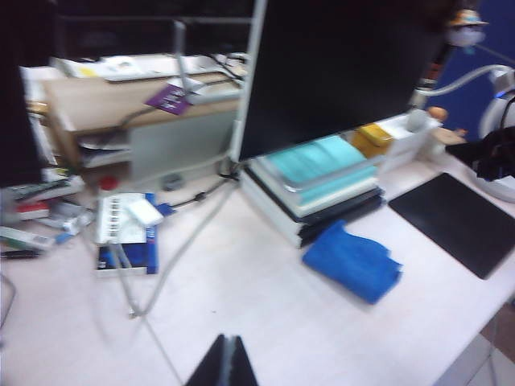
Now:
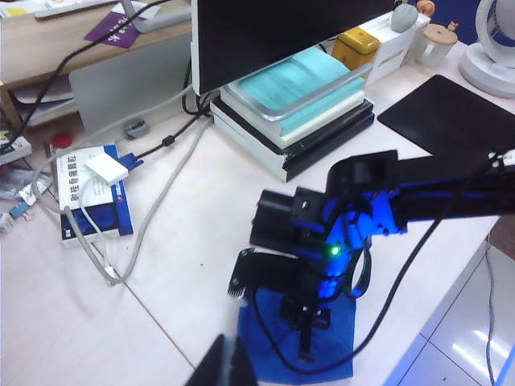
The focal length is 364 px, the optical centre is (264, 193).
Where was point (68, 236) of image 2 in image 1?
[102, 267]
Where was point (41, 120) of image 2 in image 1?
[98, 164]
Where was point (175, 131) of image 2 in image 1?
[207, 189]
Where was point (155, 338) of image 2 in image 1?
[163, 373]
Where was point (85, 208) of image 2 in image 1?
[121, 245]
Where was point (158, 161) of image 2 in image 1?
[189, 213]
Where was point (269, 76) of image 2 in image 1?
[294, 154]
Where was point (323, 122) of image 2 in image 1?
[338, 199]
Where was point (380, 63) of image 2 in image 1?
[393, 156]
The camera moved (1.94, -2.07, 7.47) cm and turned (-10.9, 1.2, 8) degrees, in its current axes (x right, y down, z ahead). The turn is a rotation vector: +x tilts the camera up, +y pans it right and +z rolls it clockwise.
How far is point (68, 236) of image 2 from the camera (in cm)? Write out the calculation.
Match in image 1: (102, 267)
Lens distortion: small
Without the rotation = (102, 267) rotated by (10.9, -1.2, -8) degrees = (104, 219)
Parallax in x = 104 - 68 = 36 px
Pixels from centre = 104 - 264 = -160 px
Depth = (focal length · move right - pixels from centre · move ahead) / parallax = (364 · 1.94 - (-160) · 7.47) / 36 = (706.16 - (-1195.2)) / 36 = 1901.36 / 36 = 52.8 cm
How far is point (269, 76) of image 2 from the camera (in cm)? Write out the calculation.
Match in image 1: (294, 154)
Lens distortion: small
Without the rotation = (294, 154) rotated by (10.9, -1.2, -8) degrees = (276, 78)
Parallax in x = 276 - 269 = 7 px, too small to triangulate
Depth by eye ≈ 73.5 cm
